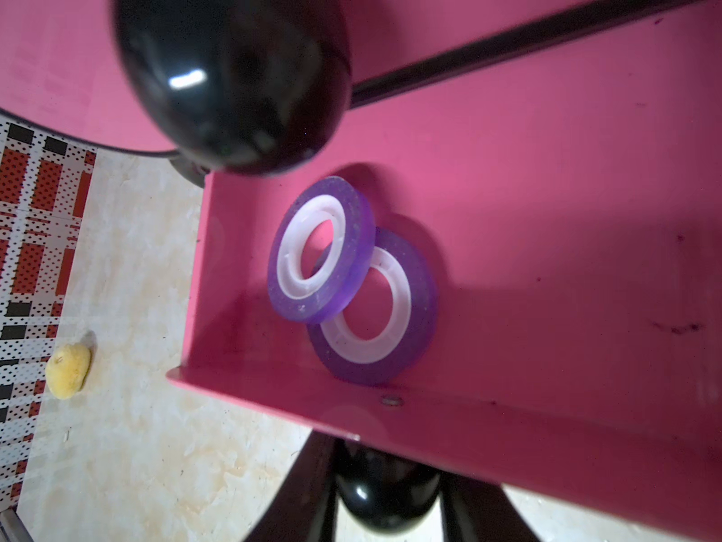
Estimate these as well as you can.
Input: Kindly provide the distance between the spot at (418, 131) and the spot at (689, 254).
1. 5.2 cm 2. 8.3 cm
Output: 2
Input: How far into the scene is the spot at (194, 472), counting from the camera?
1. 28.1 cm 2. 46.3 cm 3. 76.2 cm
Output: 1
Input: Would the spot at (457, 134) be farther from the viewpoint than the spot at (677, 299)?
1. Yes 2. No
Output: 1
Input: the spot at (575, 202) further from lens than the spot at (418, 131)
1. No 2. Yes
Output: 1
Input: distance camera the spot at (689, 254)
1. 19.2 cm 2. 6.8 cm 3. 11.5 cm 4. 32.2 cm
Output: 2
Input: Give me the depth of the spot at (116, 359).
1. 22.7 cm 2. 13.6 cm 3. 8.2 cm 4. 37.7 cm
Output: 4
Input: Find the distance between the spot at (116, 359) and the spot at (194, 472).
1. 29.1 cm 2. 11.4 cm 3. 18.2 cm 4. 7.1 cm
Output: 3
